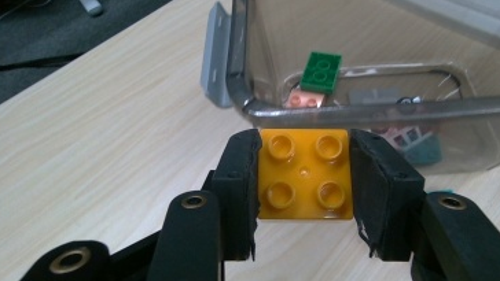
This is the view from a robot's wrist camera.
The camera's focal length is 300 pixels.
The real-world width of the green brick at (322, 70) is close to 3.2 centimeters.
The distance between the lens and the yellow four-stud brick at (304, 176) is 10.6 centimeters.
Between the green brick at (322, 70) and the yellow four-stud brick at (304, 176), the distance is 20.6 centimeters.
